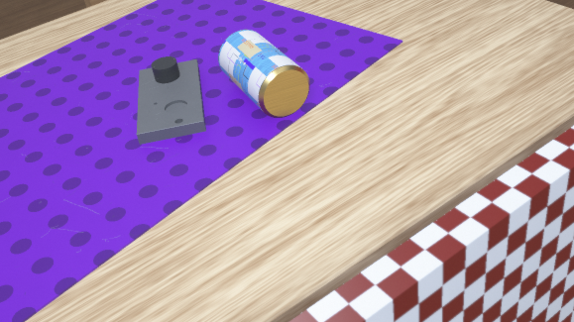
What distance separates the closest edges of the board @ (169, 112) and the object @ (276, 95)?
31 mm
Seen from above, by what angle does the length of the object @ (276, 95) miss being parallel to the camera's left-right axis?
61 deg
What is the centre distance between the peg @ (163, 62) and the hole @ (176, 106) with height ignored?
76 mm
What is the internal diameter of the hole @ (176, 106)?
28 mm
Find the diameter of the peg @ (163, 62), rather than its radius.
33 mm
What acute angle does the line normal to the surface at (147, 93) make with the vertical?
0 deg
